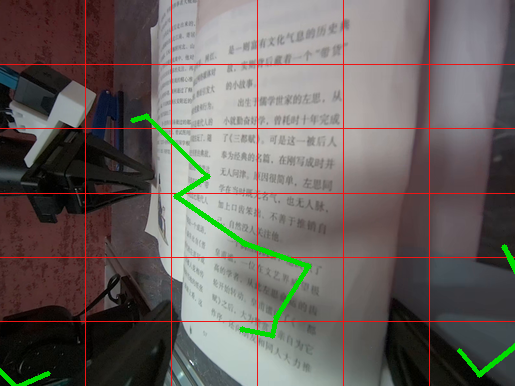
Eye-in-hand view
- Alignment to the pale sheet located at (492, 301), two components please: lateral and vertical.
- right by 0.079 meters; up by 0.018 meters
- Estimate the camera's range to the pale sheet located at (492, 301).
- 0.079 meters
